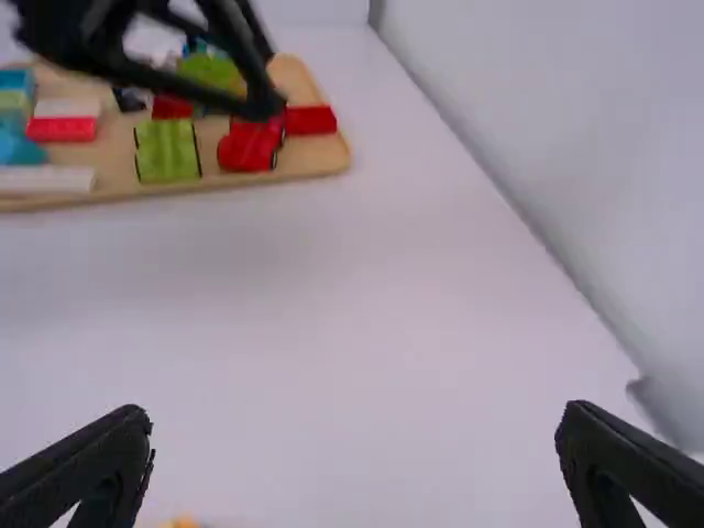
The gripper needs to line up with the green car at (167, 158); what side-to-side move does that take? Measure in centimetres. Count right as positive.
-19.2
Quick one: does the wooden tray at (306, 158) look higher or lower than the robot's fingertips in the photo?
higher
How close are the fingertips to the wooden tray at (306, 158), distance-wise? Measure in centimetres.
44.6
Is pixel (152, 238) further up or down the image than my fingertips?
up
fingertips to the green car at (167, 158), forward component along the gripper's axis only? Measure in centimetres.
37.4
